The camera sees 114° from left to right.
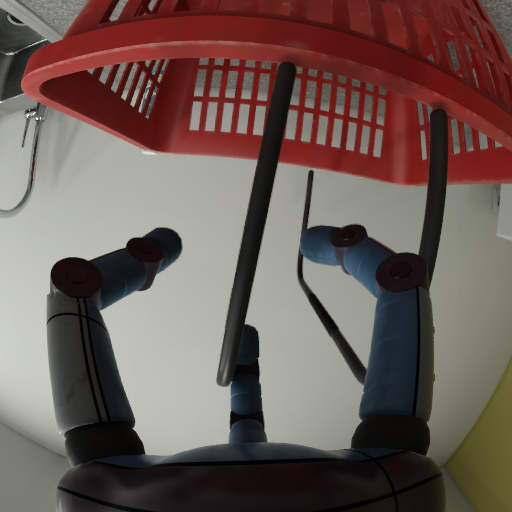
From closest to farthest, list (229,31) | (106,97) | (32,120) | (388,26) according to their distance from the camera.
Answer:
1. (229,31)
2. (106,97)
3. (388,26)
4. (32,120)

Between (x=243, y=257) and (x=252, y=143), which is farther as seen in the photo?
(x=252, y=143)

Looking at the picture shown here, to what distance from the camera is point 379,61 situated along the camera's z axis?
0.084 m

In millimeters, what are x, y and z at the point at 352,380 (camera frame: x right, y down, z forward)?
(319, 412, 744)

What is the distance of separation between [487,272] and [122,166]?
1.260 m

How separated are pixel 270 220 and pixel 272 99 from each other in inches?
21.49

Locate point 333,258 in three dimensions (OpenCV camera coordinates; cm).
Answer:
(3.3, 0.1, 10.8)

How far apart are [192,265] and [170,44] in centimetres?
59.6

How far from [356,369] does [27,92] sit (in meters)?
0.296

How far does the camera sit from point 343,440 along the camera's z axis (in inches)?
31.99

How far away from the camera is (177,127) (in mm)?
344

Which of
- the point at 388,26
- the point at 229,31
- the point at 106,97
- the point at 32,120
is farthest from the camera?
the point at 32,120

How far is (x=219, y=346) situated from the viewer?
0.701m

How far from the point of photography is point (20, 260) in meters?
0.631

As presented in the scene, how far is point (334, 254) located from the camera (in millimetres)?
106

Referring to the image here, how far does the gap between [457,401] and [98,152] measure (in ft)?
5.632

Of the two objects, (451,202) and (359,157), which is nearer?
(359,157)

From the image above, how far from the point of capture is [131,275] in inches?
3.31

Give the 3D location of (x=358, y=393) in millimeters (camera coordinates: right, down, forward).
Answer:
(355, 477, 759)

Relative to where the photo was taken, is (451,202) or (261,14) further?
(451,202)

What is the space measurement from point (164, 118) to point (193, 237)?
0.347 metres

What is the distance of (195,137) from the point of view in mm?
350

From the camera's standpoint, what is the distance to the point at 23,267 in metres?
0.636
